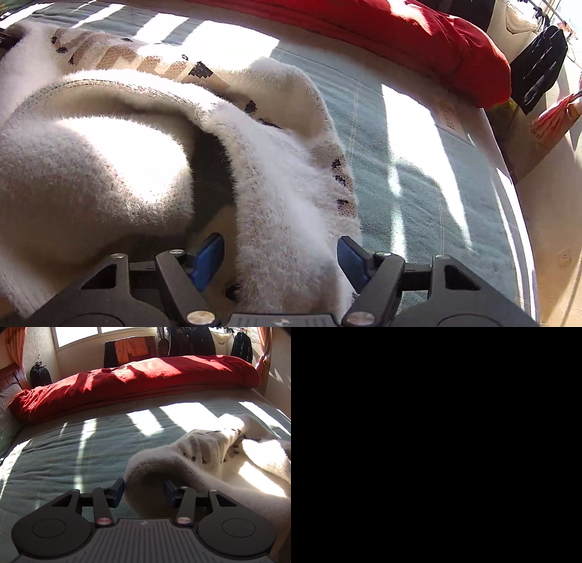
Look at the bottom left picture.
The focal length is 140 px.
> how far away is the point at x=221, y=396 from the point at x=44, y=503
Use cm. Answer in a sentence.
Measured point to point, the point at x=44, y=503 and the point at x=221, y=396 are 85.3cm apart.
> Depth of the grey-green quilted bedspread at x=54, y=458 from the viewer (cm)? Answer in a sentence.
From where the picture was taken, the grey-green quilted bedspread at x=54, y=458 is about 39.4cm away.
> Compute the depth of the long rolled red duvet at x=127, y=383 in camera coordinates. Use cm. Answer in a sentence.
The distance between the lens and the long rolled red duvet at x=127, y=383 is 59.5cm.
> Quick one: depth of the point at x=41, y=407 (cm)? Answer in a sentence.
The point at x=41, y=407 lies at roughly 59.6cm from the camera.
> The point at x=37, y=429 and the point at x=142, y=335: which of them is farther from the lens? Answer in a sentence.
Ranking the point at x=37, y=429 and the point at x=142, y=335 by depth, the farther comes out as the point at x=142, y=335.
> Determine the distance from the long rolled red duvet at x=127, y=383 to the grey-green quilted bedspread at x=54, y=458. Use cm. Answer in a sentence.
The long rolled red duvet at x=127, y=383 and the grey-green quilted bedspread at x=54, y=458 are 46.1cm apart.
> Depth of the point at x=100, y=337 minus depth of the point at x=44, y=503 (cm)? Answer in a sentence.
The camera's distance to the point at x=100, y=337 is greater than its distance to the point at x=44, y=503 by 123.7cm.
